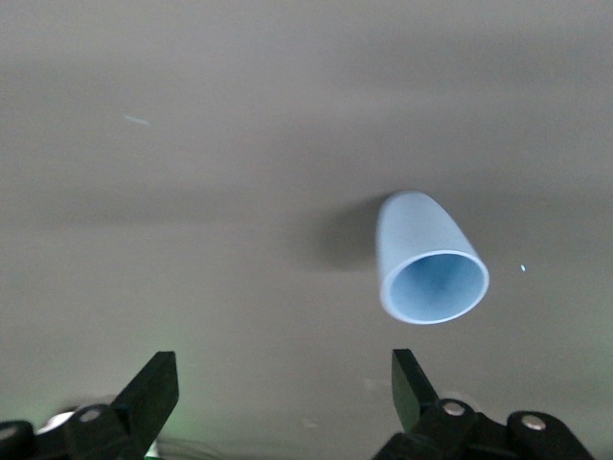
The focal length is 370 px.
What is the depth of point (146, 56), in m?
0.288
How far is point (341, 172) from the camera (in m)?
0.344
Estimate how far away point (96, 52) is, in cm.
28.8
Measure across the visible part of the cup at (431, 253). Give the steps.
True span ≈ 11.4 cm
Edge pixels: (426, 195), (437, 322)
Apparent span = √((437 − 426)² + (322 − 195)²) = 127 px
